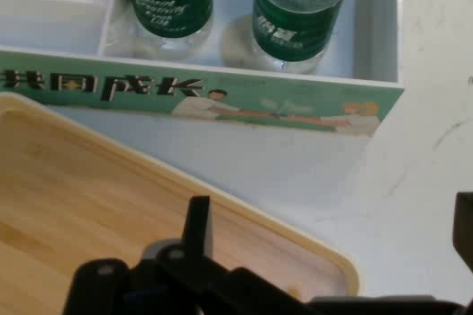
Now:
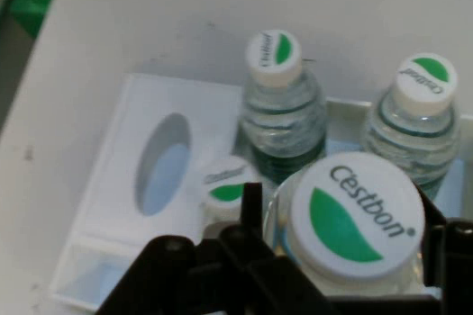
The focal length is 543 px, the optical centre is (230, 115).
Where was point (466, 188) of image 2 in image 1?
out of view
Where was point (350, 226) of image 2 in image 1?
out of view
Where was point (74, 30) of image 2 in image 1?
out of view
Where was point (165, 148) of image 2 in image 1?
out of view
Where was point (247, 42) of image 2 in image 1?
out of view
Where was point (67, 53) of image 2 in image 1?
out of view
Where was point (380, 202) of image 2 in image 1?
out of view
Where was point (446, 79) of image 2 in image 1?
out of view
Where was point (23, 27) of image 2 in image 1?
out of view
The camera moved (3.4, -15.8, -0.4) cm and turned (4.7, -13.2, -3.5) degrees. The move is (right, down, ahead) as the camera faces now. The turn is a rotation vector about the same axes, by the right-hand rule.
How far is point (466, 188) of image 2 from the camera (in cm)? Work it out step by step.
Match in image 1: out of view, so can't triangulate
Depth ~ 45.8 cm
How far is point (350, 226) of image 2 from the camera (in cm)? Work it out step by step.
Match in image 1: out of view, so can't triangulate
Depth ~ 14.5 cm
